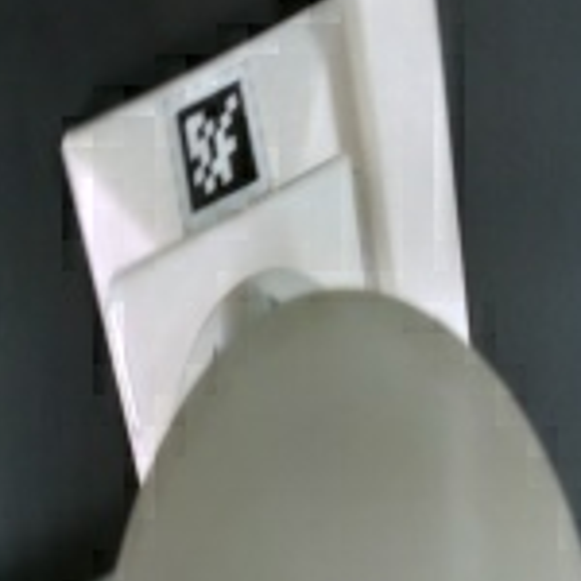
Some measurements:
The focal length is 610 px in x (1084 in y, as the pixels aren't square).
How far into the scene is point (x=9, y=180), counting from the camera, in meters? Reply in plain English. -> From the lens, point (x=9, y=180) is about 0.187 meters away.
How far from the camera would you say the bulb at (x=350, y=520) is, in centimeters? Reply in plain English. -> The bulb at (x=350, y=520) is at a depth of 6.9 centimeters.
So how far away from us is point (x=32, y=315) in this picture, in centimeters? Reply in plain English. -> Looking through the camera, point (x=32, y=315) is about 19.4 centimeters away.
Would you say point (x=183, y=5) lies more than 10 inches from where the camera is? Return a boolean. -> false
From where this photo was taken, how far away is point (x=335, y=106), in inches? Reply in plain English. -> From the viewpoint of this photo, point (x=335, y=106) is 7.2 inches away.
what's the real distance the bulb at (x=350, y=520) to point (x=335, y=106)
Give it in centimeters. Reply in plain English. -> The vector from the bulb at (x=350, y=520) to point (x=335, y=106) has a length of 12.3 centimeters.
